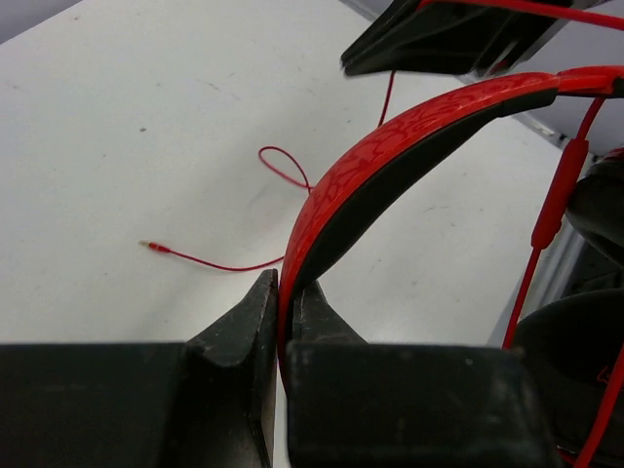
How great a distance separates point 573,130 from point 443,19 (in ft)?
1.665

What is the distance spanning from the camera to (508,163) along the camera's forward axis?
0.542 m

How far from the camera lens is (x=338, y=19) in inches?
23.49

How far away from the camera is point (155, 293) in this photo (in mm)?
397

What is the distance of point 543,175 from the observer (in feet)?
1.785

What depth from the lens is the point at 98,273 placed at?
395 mm

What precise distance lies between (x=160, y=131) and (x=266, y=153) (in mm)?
133

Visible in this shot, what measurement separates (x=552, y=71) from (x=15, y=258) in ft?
2.455

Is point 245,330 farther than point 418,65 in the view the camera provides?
No

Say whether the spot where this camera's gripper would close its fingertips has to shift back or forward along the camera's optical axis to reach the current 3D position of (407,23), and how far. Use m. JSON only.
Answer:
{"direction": "forward", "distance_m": 0.055}

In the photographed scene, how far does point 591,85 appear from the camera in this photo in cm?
10.1

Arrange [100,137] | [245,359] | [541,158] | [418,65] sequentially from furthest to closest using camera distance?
[541,158], [100,137], [418,65], [245,359]

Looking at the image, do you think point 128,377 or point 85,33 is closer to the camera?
point 128,377

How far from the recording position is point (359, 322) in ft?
1.383

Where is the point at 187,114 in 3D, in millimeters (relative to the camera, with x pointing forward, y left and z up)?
(485, 149, 157)

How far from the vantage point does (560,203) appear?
138 mm

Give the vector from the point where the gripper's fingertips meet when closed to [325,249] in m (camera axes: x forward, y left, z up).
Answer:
(-0.040, -0.011, 0.013)

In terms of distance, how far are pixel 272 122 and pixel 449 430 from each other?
504 mm

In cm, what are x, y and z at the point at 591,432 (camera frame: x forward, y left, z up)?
(14.3, -10.8, -7.4)

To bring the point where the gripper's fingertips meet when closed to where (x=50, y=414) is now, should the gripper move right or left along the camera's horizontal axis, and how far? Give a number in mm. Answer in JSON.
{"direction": "left", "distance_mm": 16}

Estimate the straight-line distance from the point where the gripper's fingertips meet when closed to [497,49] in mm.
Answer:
177

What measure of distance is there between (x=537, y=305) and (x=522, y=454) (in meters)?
0.513

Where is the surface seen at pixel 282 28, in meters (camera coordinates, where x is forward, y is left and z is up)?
(0.569, 0.034, 0.313)

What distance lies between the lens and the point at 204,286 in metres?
0.409

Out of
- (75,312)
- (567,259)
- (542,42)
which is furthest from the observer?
(567,259)

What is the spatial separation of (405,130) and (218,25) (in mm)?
548

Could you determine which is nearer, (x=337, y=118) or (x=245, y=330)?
(x=245, y=330)
